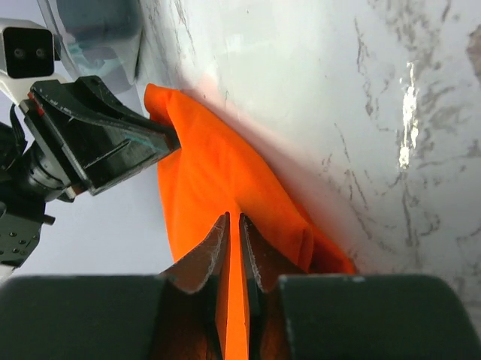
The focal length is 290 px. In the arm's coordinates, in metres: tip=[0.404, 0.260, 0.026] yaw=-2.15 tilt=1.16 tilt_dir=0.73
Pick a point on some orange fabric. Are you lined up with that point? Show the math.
Orange fabric: at (216, 175)
Spot straight below the gripper: (236, 221)
Error right in the picture ~ -0.026 m
Error up in the picture ~ 0.012 m
Picture right, in the arm's axes = (cos(yaw), sin(yaw)) = (cos(-2.15), sin(-2.15)) = (-0.547, -0.837)
Picture up, in the arm's axes = (-sin(yaw), cos(yaw)) = (0.837, -0.547)
Move = error right * picture right + error up * picture up = -0.026 * (-0.547, -0.837) + 0.012 * (0.837, -0.547) = (0.024, 0.015) m
Goal = tip + move = (0.404, 0.260) + (0.024, 0.015) = (0.428, 0.275) m
Distance to move = sqrt(0.024**2 + 0.015**2) = 0.028 m
Lined up (within 0.02 m)? 0.028 >= 0.02, so no
